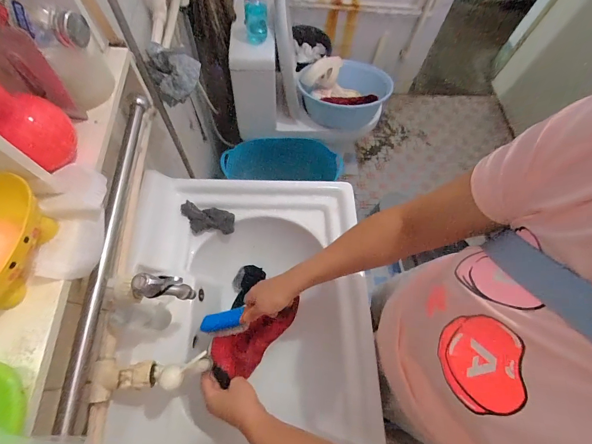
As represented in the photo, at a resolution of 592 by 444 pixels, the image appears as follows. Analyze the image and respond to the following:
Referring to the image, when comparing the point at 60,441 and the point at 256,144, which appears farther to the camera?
the point at 256,144

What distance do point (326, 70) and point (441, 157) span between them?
3.240ft

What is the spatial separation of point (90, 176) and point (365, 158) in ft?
5.357

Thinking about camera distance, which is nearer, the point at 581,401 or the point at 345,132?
the point at 581,401

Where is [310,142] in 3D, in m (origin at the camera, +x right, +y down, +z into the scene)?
(0.067, -0.375, 1.382)

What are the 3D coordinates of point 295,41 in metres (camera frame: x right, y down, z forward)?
(-0.004, -0.917, 1.481)

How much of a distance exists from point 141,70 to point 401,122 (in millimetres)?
1790

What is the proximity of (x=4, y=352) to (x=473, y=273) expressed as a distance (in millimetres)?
419

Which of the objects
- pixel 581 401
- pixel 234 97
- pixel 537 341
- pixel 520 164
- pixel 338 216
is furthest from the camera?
pixel 234 97

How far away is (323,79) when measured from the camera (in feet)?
4.253

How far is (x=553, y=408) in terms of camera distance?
0.193 metres

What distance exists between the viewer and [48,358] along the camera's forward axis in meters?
0.242

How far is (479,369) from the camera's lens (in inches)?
9.75

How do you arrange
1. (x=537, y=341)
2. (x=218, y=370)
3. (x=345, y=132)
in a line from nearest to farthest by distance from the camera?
(x=537, y=341), (x=218, y=370), (x=345, y=132)

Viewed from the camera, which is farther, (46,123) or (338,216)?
(338,216)

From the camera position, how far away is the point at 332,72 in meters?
1.299

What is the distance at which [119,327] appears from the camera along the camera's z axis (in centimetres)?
43.6

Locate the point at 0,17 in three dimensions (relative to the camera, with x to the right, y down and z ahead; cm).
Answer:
(-26.4, -18.3, 26.1)

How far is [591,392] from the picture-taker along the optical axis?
7.07 inches

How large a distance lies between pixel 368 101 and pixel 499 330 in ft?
3.587

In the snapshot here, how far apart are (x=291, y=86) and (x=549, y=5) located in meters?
1.929

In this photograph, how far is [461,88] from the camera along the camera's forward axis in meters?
2.161

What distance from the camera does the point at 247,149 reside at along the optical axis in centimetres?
135.9
